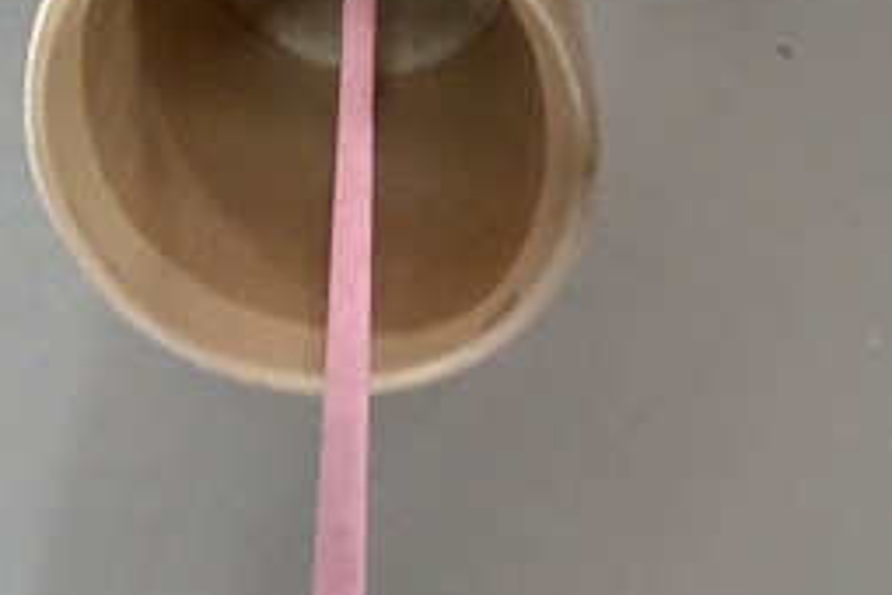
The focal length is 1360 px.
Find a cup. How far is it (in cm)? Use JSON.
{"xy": [190, 12], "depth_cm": 26.5}
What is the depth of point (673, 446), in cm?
38.5
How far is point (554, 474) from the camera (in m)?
0.392
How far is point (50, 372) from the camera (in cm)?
37.5
